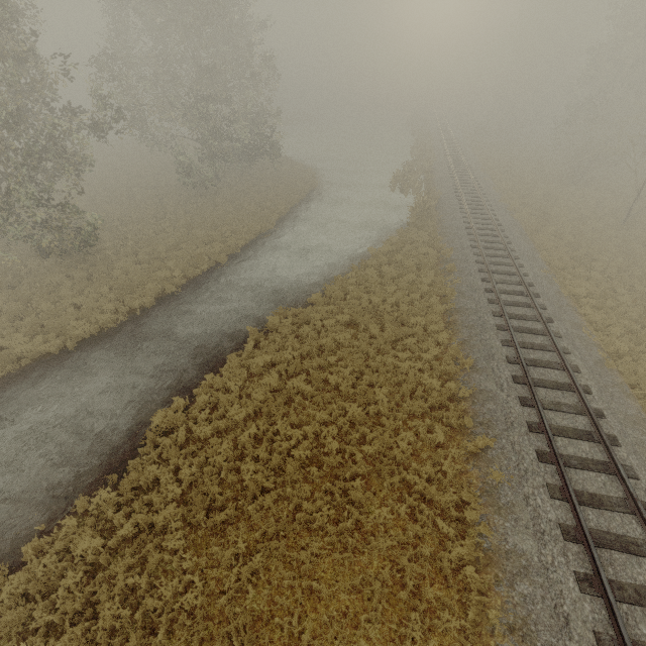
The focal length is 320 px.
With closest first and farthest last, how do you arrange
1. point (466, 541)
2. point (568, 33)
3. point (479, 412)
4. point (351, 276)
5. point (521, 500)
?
1. point (466, 541)
2. point (521, 500)
3. point (479, 412)
4. point (351, 276)
5. point (568, 33)

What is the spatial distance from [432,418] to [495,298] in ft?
25.8

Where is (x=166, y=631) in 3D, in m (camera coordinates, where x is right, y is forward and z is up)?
(-3.42, 7.04, -6.72)

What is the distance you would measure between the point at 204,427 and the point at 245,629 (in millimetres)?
5207

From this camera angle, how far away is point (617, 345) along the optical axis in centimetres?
1312

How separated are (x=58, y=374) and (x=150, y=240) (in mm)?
11334

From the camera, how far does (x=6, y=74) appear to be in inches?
487

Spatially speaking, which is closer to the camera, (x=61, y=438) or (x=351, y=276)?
(x=61, y=438)

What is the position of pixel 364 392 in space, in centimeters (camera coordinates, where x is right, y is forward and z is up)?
(149, 1151, -246)

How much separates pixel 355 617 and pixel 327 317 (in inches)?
419

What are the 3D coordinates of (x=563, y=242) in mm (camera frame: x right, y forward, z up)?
(15652, 21000, 5217)

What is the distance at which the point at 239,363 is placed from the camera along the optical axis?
1275 cm

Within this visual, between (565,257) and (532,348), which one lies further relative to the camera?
(565,257)

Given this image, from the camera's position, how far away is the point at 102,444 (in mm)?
10609

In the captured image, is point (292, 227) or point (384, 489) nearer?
point (384, 489)

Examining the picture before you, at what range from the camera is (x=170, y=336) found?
14766 millimetres

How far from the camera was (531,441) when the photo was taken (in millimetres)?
9727

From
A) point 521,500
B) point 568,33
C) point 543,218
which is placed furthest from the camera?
point 568,33

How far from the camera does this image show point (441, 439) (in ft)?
32.8

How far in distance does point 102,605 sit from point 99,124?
20921 mm

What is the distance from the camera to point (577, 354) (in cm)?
1262
